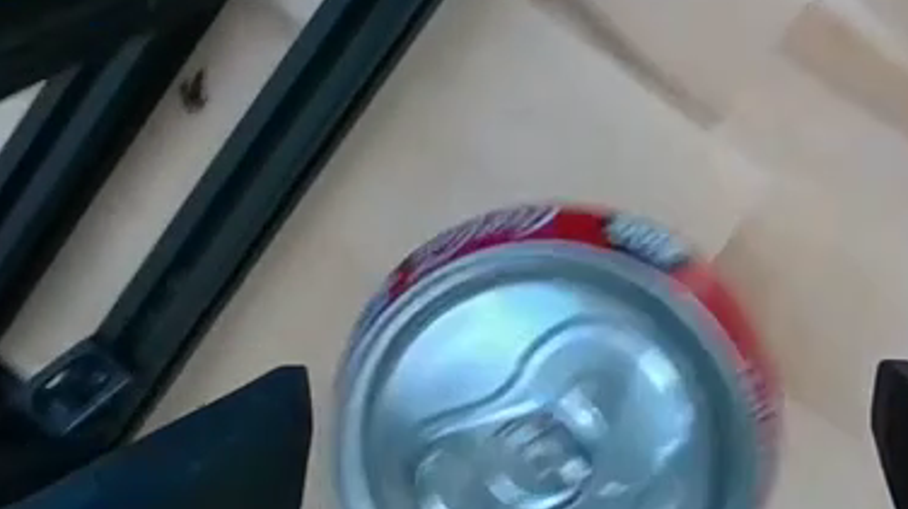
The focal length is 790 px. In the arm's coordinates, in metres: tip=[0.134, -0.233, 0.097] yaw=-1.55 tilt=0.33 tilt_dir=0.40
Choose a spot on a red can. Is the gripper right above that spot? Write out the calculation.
Red can: at (551, 435)
Where the gripper would land: (591, 405)
Gap right in the image ~ -0.004 m
Gap up in the image ~ -0.002 m
Image right, in the arm's axes = (cos(yaw), sin(yaw)) = (cos(-1.55), sin(-1.55)) = (0.021, -1.000)
Image up, in the arm's axes = (-sin(yaw), cos(yaw)) = (1.000, 0.021)
Move = gap right * image right + gap up * image up = -0.004 * (0.021, -1.000) + (-0.002) * (1.000, 0.021) = (-0.002, 0.004) m
Goal = tip + move = (0.134, -0.233) + (-0.002, 0.004) = (0.132, -0.229) m
Length of the move = sqrt((-0.002)**2 + 0.004**2) = 0.004 m
Lined up (within 0.02 m)? 0.004 < 0.02, so yes
